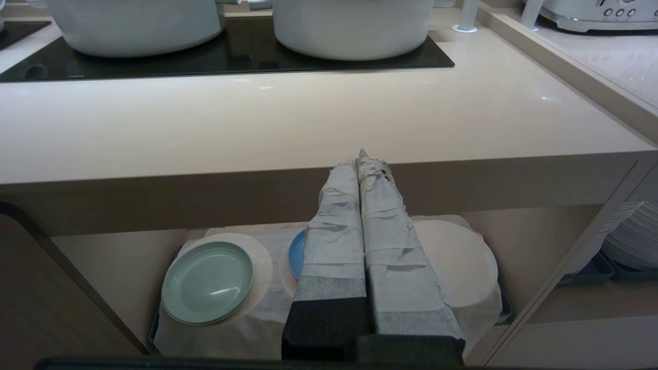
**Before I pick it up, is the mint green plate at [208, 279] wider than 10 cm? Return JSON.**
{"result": true}

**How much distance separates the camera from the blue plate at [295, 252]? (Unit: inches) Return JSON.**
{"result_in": 29.8}

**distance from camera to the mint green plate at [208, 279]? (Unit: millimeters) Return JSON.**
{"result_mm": 725}

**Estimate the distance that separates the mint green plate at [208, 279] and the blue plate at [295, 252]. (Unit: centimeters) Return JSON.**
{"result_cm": 19.8}

